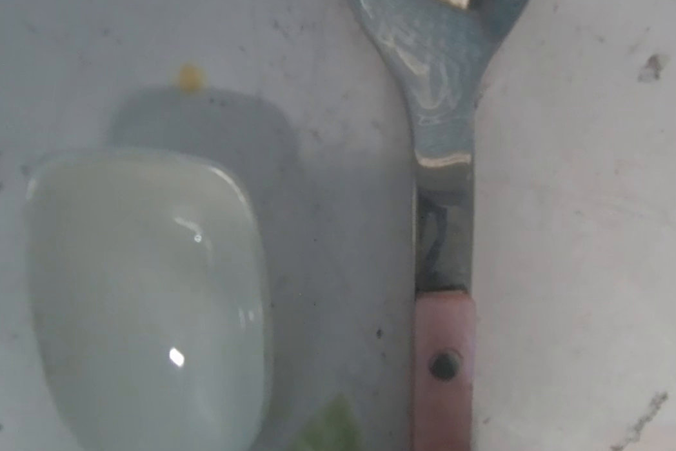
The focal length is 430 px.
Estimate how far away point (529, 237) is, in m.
0.091
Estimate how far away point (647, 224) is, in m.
0.093
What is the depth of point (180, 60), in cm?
7.7
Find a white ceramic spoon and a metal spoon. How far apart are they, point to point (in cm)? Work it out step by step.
White ceramic spoon: pixel (146, 260), depth ≈ 6.9 cm
Metal spoon: pixel (435, 26), depth ≈ 7.6 cm
Gap across the image ≈ 6.0 cm
Depth gap = 7.6 − 6.9 = 0.7 cm
Distance = √(gap across the image² + depth gap²) = √(6.0² + 0.7²) = 6.0 cm
